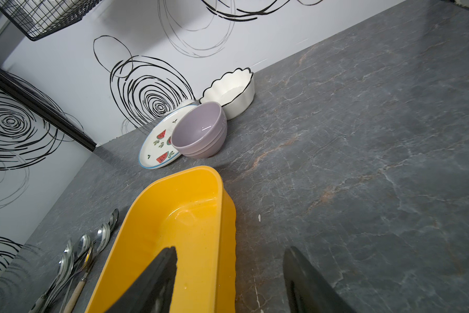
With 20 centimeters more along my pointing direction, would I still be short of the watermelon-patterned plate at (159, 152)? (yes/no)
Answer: Yes
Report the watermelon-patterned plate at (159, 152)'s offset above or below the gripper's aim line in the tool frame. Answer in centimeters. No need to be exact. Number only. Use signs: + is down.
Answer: 11
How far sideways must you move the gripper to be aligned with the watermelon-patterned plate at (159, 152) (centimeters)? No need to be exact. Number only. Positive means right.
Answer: -19
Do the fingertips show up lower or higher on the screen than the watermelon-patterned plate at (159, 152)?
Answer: Lower
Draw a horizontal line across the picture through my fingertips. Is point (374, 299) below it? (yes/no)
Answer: Yes
